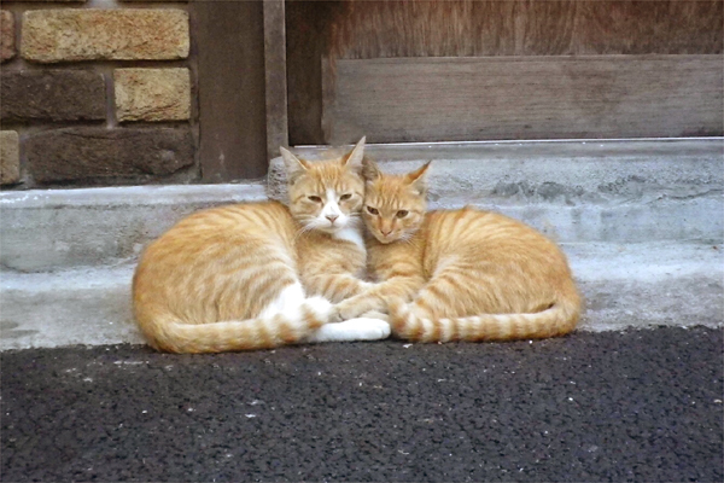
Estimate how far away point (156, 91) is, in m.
3.893
